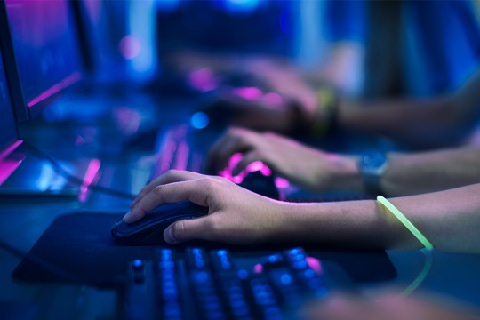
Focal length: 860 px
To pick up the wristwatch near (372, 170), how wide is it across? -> 3.6 centimetres
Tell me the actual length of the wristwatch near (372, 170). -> 5.9 centimetres
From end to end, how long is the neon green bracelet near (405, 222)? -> 7.7 centimetres
